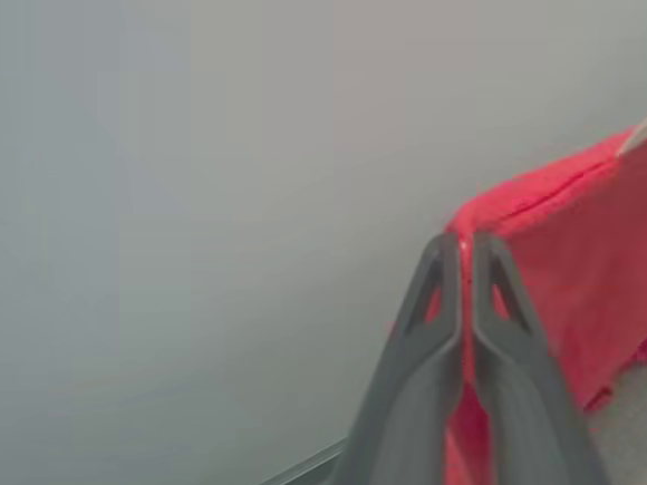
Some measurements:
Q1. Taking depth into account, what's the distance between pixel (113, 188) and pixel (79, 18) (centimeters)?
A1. 9.9 cm

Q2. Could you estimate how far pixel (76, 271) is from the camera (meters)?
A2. 0.380 m

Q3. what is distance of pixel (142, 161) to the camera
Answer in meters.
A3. 0.353 m

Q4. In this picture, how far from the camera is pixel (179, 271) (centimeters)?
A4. 41.0 cm

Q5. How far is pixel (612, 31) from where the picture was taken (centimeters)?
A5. 43.8 cm

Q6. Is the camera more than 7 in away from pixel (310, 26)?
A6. yep

